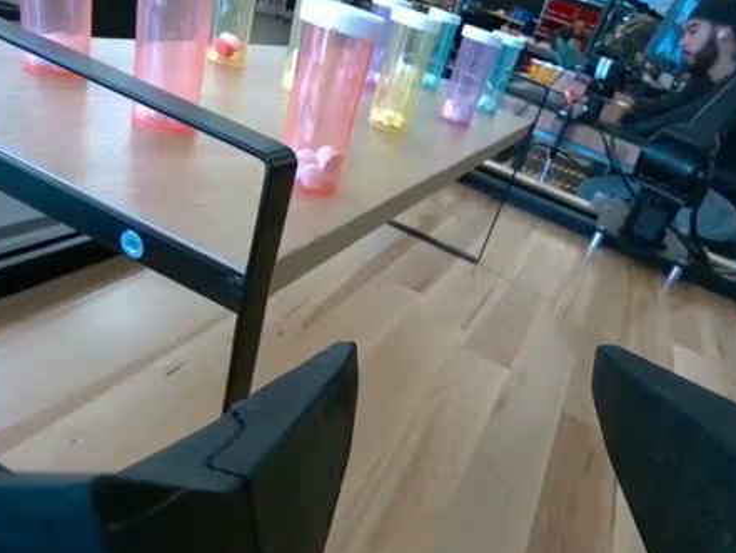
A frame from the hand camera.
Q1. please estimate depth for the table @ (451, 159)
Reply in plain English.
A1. In this image, the depth of the table @ (451, 159) is roughly 11.3 in.

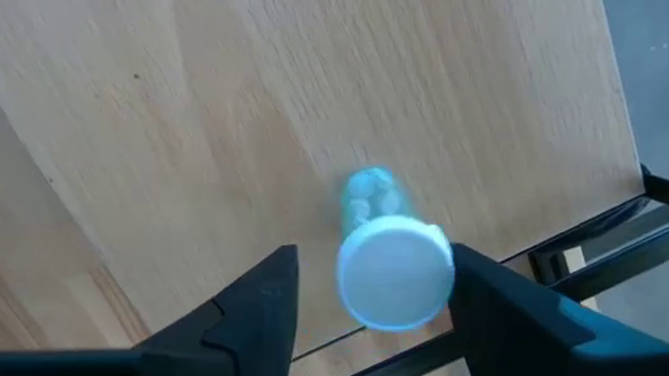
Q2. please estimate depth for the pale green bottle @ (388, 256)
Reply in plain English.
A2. In this image, the depth of the pale green bottle @ (388, 256) is roughly 3.5 in.

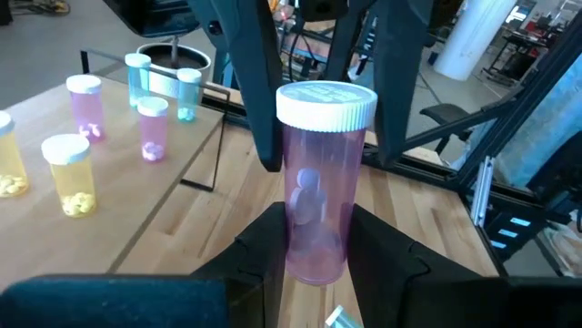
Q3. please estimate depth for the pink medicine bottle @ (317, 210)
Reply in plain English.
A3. In this image, the depth of the pink medicine bottle @ (317, 210) is roughly 3.5 in.

